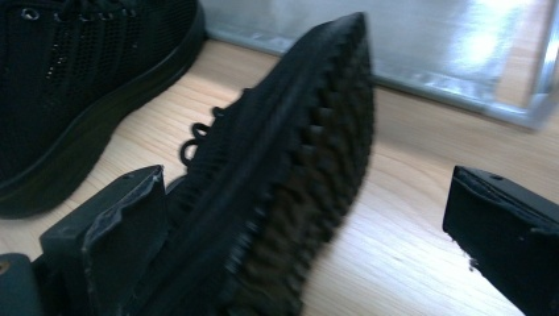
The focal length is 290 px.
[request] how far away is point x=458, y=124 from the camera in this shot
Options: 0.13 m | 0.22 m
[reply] 0.22 m
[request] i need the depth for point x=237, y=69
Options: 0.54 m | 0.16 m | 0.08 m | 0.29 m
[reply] 0.29 m
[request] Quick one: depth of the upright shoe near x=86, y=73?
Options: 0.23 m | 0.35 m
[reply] 0.23 m
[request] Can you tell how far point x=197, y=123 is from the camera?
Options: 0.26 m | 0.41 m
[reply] 0.26 m
